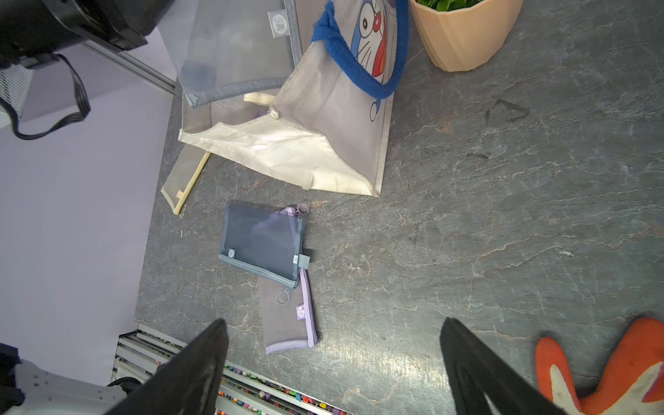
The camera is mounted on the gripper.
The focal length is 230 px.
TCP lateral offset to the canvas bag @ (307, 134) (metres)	0.027 to the left
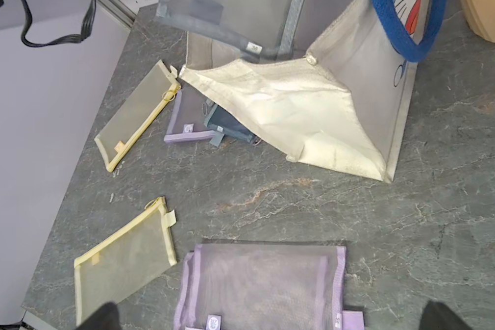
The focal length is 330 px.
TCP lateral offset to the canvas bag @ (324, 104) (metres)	0.049 to the right
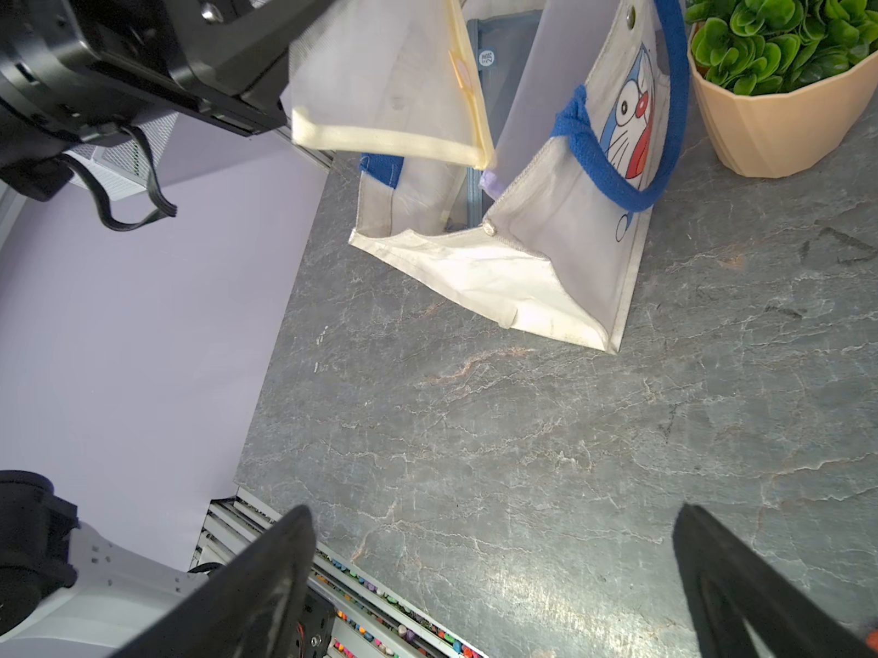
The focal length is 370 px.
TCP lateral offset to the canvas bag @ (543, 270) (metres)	0.035 to the right
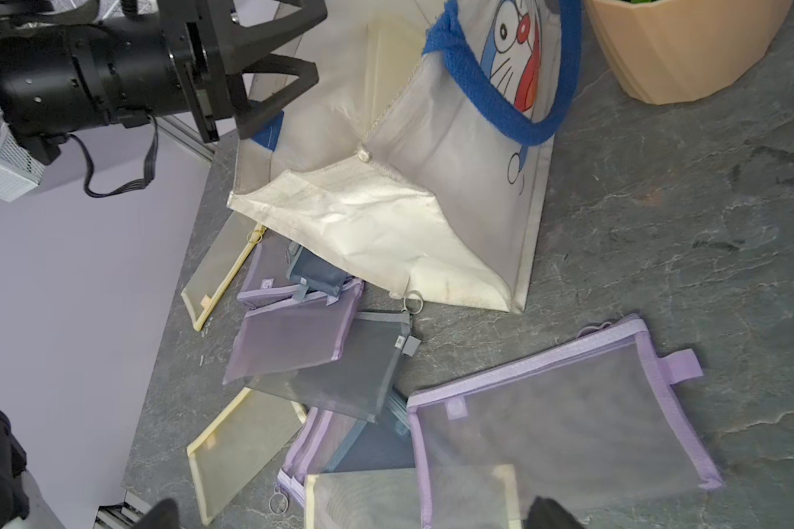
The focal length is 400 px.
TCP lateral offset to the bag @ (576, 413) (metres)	0.180 to the right
